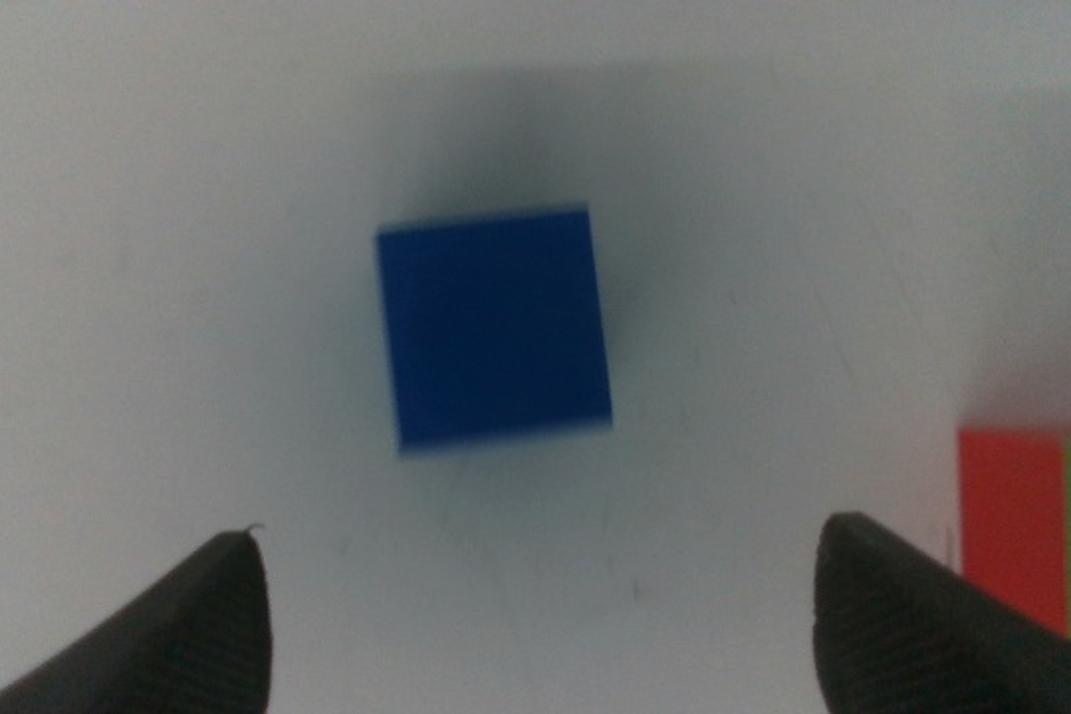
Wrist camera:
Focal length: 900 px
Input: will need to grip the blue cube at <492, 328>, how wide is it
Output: Approx. 0.049 m.
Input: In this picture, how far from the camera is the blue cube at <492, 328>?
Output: Approx. 0.201 m.
